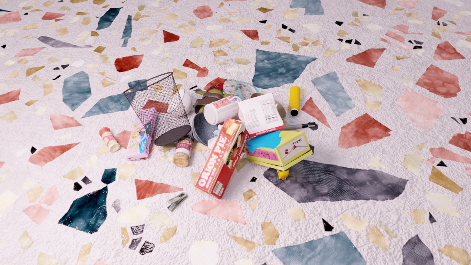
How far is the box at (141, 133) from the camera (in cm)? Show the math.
Edges: (149, 108), (135, 160)
Physical size ≈ 19.9 cm
Apparent size = √((149 − 135)² + (160 − 108)²) = 54 px
Focal length ≈ 340 px
Distance = focal length × physical size ÷ apparent size = 340 × 19.9 ÷ 54 = 125.3 cm
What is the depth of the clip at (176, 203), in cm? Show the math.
Edges: (168, 209), (185, 192)
Physical size ≈ 7.6 cm
Apparent size = √((185 − 168)² + (209 − 192)²) = 24 px
Distance = focal length × physical size ÷ apparent size = 340 × 7.6 ÷ 24 = 107.7 cm
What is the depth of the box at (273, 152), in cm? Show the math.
Edges: (246, 158), (307, 141)
Physical size ≈ 20.3 cm
Apparent size = √((307 − 246)² + (158 − 141)²) = 63 px
Distance = focal length × physical size ÷ apparent size = 340 × 20.3 ÷ 63 = 109.6 cm
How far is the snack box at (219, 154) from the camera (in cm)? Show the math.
Edges: (240, 120), (207, 193)
Physical size ≈ 25.0 cm
Apparent size = √((240 − 207)² + (193 − 120)²) = 80 px
Distance = focal length × physical size ÷ apparent size = 340 × 25.0 ÷ 80 = 106.2 cm
